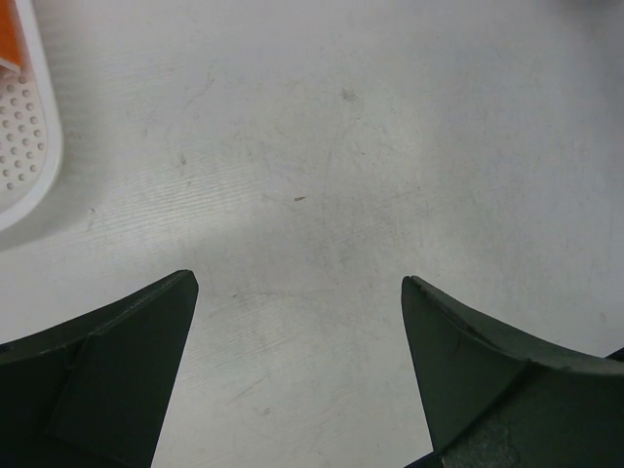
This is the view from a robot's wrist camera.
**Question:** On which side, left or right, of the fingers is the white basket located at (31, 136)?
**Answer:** Left.

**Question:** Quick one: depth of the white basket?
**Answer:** 0.340 metres.

